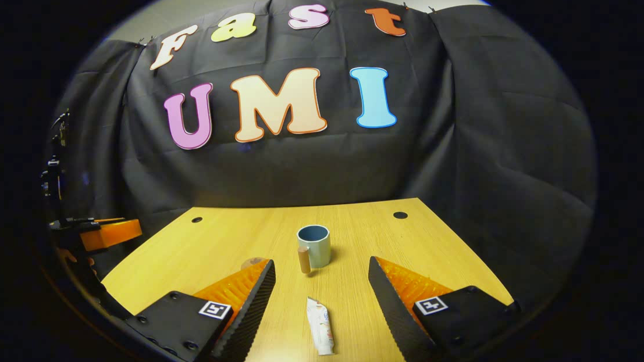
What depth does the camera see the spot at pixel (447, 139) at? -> 749 millimetres.
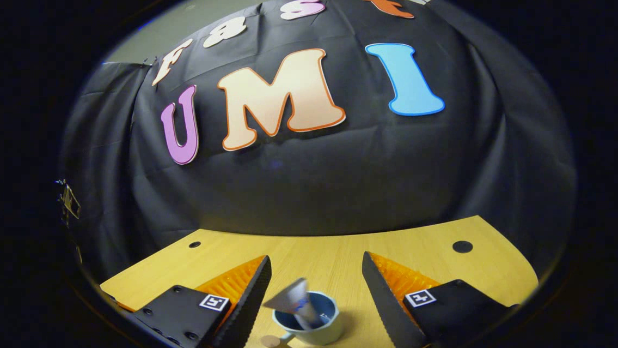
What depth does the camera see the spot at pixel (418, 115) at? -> 397 millimetres.
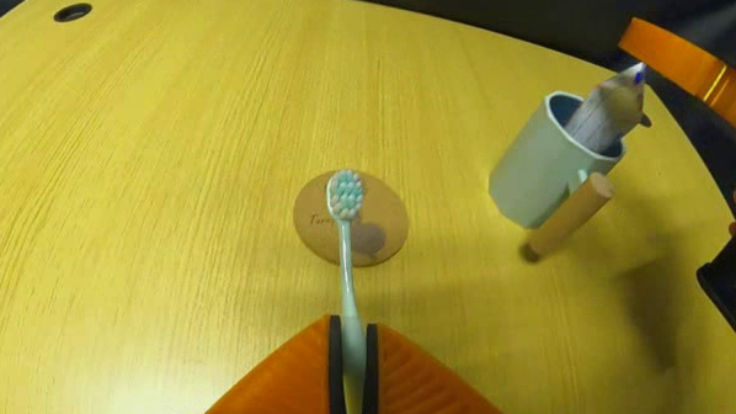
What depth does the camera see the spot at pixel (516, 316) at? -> 260 millimetres.
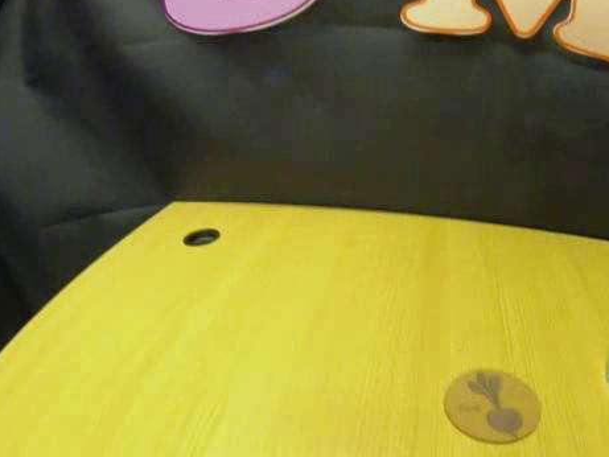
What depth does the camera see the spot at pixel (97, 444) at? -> 278 millimetres.
